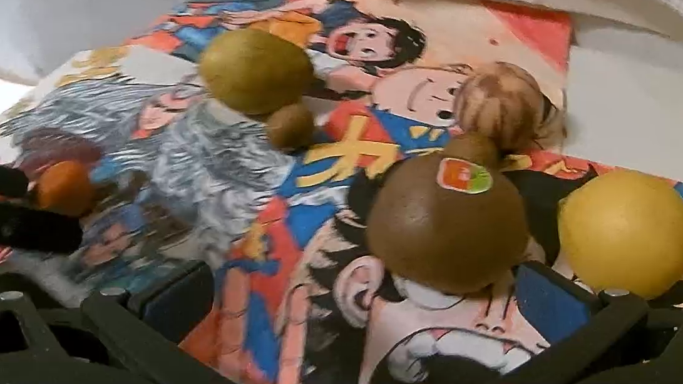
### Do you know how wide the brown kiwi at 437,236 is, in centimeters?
About 6.4 cm across.

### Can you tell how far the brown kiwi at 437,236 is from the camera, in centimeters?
It's about 17.4 cm away.

